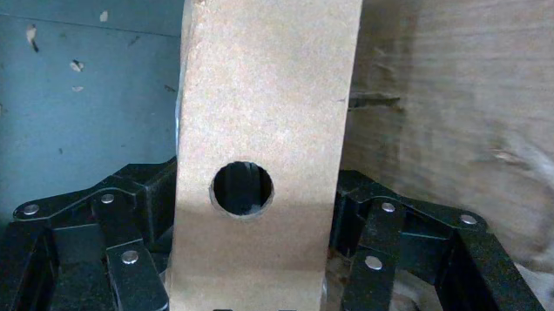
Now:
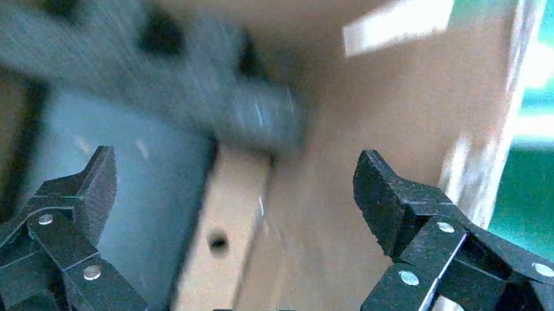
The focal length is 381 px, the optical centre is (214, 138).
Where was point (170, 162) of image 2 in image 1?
[126, 35]
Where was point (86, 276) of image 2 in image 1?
on the gripper
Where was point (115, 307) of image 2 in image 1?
on the gripper
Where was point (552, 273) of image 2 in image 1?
on the gripper
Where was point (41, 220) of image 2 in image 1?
on the gripper
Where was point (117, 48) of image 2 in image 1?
out of view
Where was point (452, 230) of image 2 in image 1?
on the gripper
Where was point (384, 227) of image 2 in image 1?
on the gripper
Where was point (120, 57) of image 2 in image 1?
out of view
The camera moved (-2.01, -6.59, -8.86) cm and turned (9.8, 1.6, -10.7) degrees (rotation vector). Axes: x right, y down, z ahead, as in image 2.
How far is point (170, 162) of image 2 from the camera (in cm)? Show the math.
Match in image 1: (126, 35)
Lens distortion: small
With the camera's turn undone = (126, 35) rotated by (-9.8, -1.6, 10.7) degrees = (132, 87)
Shift in y = 87 − 162 = -75 px
Pixels from centre = 87 − 138 = -51 px
Depth = (focal length × move down − pixels from centre × move ahead) ÷ shift = (381 × (-6.59) − (-51) × (-8.86)) ÷ (-75) = (-2510.79 − 451.86) ÷ (-75) = -2962.65 ÷ (-75) = 39.5 cm
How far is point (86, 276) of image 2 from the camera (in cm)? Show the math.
Match in image 1: it moves with the camera, so can't triangulate
Estimated depth ≈ 8.0 cm
